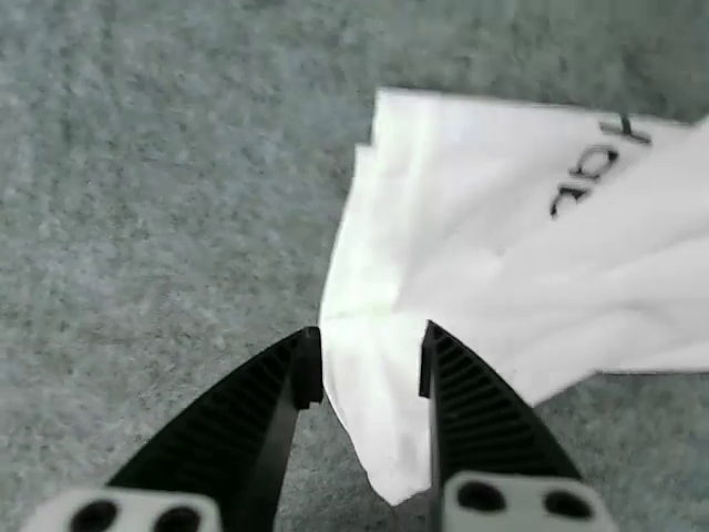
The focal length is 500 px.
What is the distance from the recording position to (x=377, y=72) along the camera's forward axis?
0.520ft

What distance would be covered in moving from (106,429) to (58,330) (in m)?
0.044

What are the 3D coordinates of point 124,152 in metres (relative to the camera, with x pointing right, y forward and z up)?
(-0.070, 0.164, 0.035)

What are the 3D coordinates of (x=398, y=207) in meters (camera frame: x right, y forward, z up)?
(0.019, 0.170, 0.018)

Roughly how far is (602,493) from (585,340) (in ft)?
0.265

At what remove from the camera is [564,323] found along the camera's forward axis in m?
0.177

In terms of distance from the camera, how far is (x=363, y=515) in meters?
0.212

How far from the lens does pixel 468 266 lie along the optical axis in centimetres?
17.3

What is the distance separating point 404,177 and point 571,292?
0.070 meters

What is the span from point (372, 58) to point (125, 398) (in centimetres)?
15.1

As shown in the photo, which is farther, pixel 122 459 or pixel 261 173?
pixel 122 459

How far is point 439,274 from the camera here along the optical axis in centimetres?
17.4

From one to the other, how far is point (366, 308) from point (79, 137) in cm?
11.0

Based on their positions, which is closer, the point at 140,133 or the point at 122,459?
the point at 140,133

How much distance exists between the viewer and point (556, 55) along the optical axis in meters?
0.159

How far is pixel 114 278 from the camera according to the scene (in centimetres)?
17.7

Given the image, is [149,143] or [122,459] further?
[122,459]

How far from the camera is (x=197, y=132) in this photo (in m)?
0.163

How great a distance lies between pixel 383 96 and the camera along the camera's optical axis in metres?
0.160

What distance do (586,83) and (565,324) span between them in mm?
80

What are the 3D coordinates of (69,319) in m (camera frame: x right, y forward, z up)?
(-0.097, 0.182, -0.021)
